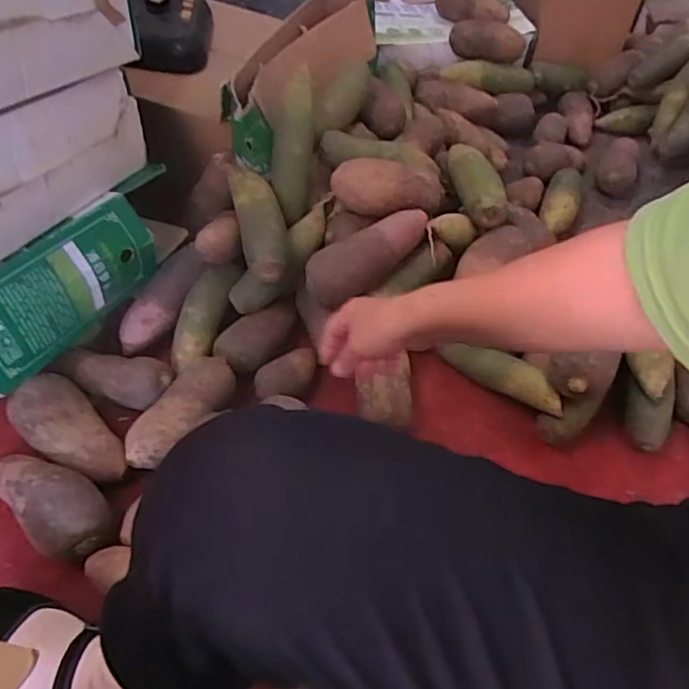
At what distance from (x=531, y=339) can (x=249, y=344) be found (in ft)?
1.462

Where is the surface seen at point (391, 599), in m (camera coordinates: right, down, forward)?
(0.019, 0.103, 0.238)

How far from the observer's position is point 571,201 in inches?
38.48

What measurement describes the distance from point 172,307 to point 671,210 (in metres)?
0.650

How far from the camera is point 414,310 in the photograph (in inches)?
18.91

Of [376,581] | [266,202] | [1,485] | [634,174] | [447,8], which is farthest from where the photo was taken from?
[447,8]

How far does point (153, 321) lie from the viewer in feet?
2.658

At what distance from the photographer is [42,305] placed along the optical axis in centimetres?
68.7

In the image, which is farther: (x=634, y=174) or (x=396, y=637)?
(x=634, y=174)

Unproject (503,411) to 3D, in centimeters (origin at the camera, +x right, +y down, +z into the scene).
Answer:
(20.4, 8.6, 75.6)

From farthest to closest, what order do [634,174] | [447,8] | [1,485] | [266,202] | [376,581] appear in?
[447,8] → [634,174] → [266,202] → [1,485] → [376,581]

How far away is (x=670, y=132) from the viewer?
1.122 meters

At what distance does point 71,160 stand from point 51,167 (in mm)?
32

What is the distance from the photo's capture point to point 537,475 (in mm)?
733

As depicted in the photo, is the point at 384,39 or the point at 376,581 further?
the point at 384,39

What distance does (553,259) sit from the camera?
1.293ft

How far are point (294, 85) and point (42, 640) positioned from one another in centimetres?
70.5

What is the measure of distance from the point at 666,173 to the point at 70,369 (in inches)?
41.73

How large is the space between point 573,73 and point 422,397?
0.890 meters

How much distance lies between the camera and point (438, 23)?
1.222 metres

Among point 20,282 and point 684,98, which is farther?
point 684,98

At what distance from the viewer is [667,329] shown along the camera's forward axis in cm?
32.8

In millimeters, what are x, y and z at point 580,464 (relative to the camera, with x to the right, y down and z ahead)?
(293, 149, 731)
